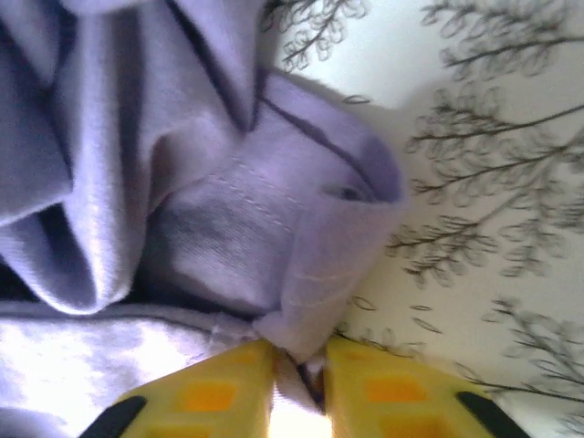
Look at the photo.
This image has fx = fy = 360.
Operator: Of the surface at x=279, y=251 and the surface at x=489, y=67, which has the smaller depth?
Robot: Going with the surface at x=489, y=67.
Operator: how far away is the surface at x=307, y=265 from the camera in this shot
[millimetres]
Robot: It's about 67 mm away.
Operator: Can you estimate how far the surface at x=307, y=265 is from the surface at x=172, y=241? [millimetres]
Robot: Looks like 34 mm.
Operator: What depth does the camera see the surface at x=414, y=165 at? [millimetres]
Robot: Approximately 64 mm.
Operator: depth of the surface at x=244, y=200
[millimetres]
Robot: 76 mm.
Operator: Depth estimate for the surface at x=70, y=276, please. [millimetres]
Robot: 66 mm.
